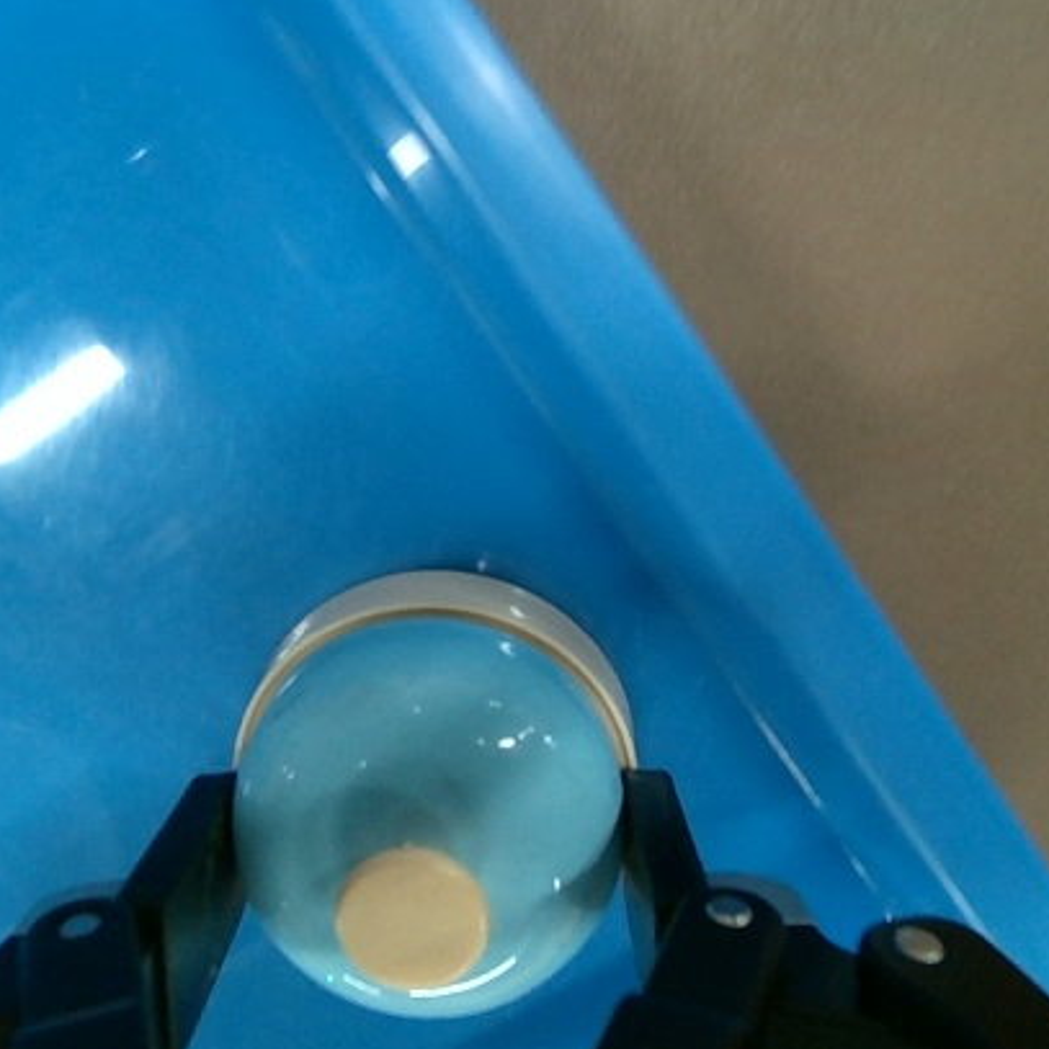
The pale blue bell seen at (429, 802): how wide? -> It measures about 5.5 cm.
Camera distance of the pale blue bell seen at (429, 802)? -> Around 13.2 cm.
